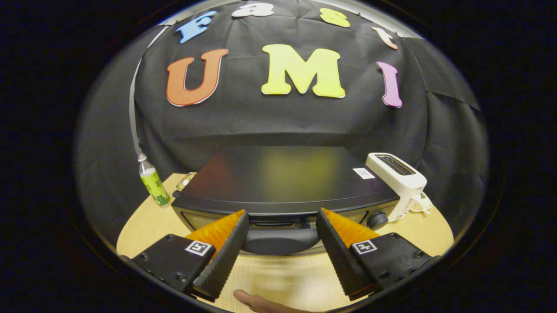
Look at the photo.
### How far back from the lens is the dark curved handle @ (x=280, y=241)?
[1] 4.5 inches [2] 16.2 inches [3] 8.5 inches
1

### which is nearer, the white slot toaster @ (x=400, y=178) or pixel (x=366, y=70)
[1] pixel (x=366, y=70) [2] the white slot toaster @ (x=400, y=178)
2

### Which is further into the scene, pixel (x=279, y=194) or the black toaster oven @ (x=283, y=178)?
[1] the black toaster oven @ (x=283, y=178) [2] pixel (x=279, y=194)
1

### Please tell me the depth of pixel (x=230, y=92) as seen from the camera.
[1] 17.7 inches [2] 25.6 inches
1

### Please tell me the depth of pixel (x=265, y=137) as seen from the camera.
[1] 13.0 inches [2] 8.4 inches [3] 31.0 inches [4] 20.0 inches
4

### between pixel (x=386, y=157) and pixel (x=174, y=139) which is further from camera
[1] pixel (x=174, y=139) [2] pixel (x=386, y=157)
1

### What's the range from the camera to pixel (x=297, y=90)?
[1] 40.6 inches [2] 8.6 inches [3] 18.7 inches
3

